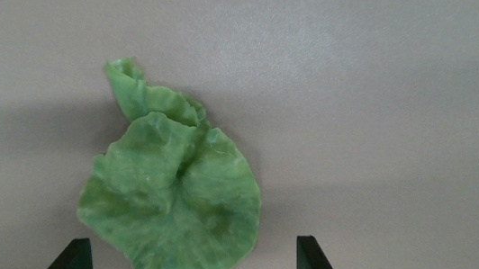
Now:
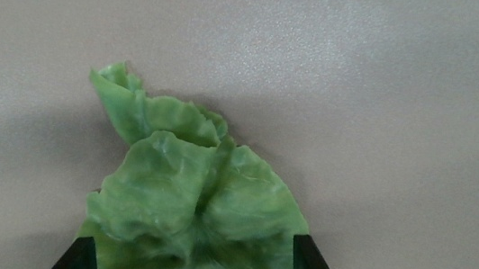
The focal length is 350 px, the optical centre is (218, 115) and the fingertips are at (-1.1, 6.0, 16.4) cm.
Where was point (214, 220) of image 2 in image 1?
[190, 181]
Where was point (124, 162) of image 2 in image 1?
[126, 133]
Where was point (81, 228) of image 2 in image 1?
[86, 183]
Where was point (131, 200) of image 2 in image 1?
[128, 162]
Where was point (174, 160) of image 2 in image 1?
[164, 134]
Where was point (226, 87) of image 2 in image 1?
[207, 83]
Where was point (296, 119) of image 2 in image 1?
[257, 111]
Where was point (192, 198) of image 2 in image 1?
[175, 163]
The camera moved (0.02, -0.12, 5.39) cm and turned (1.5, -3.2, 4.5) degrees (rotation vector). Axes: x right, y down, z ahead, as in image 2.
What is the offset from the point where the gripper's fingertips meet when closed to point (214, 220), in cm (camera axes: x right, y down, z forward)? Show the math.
In image 1: (190, 181)
Lens distortion: small
With the camera's turn undone = (190, 181) rotated by (-1.5, 3.2, -4.5) degrees = (215, 192)
Shift in y = 192 - 220 = -28 px
Pixels from centre = 192 - 115 = 77 px
Depth = (focal length * move down - pixels from centre * move ahead) / shift = (350 * (-0.12) - 77 * 5.39) / (-28) = (-42 - 415.03) / (-28) = -457.03 / (-28) = 16.3 cm
Right of the camera = (x - centre x) * depth / focal length = (214 - 218) * 16.3 / 350 = -0.2 cm
Down from the camera = (y - centre y) * depth / focal length = (220 - 115) * 16.3 / 350 = 4.9 cm
Offset = (right, down, depth) - fingertips = (-0.2, 4.9, 16.3) - (-1.1, 6.0, 16.4) = (0.9, -1.1, -0.1) cm
Between the fingers? maybe
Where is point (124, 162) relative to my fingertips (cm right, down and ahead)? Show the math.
In image 1: (126, 133)
Lens distortion: small
With the camera's turn undone = (126, 133) rotated by (-1.5, 3.2, -4.5) degrees = (148, 148)
Shift in x = 148 - 124 = 24 px
Pixels from centre = 148 - 218 = -70 px
Depth = (focal length * move right - pixels from centre * move ahead) / shift = (350 * 0.02 - (-70) * 5.39) / 24 = (7 - (-377.3)) / 24 = 384.3 / 24 = 16.0 cm
Right of the camera = (x - centre x) * depth / focal length = (124 - 218) * 16.0 / 350 = -4.3 cm
Down from the camera = (y - centre y) * depth / focal length = (162 - 115) * 16.0 / 350 = 2.1 cm
Offset = (right, down, depth) - fingertips = (-4.3, 2.1, 16.0) - (-1.1, 6.0, 16.4) = (-3.2, -3.9, -0.4) cm
Between the fingers? no
